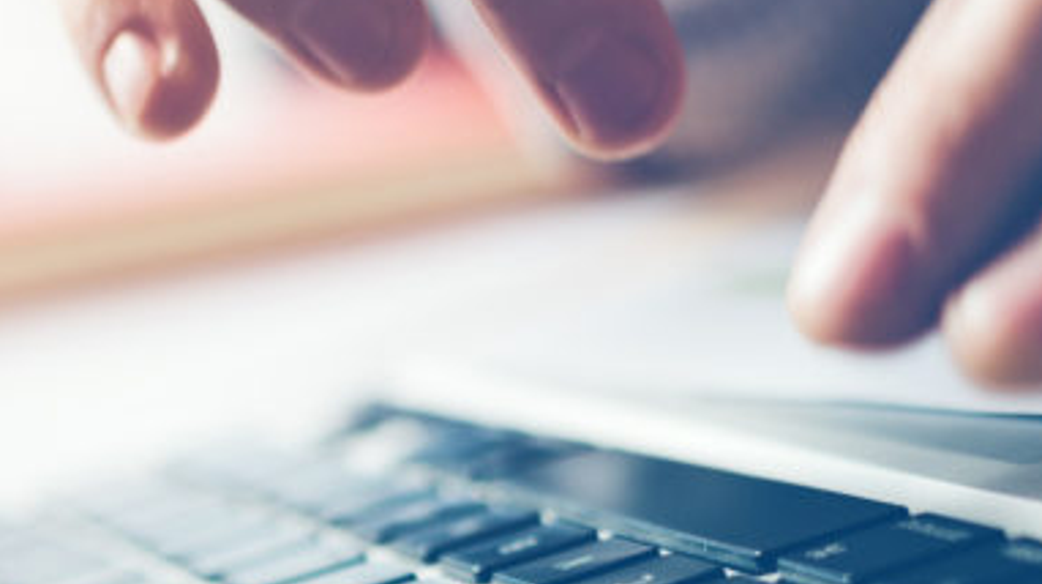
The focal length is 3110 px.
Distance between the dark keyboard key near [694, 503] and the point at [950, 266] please 4 centimeters
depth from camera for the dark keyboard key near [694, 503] 35 centimeters
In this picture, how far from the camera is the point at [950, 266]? 33 centimeters
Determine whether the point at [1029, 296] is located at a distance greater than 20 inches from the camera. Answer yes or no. No
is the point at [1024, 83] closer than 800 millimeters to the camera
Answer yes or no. Yes
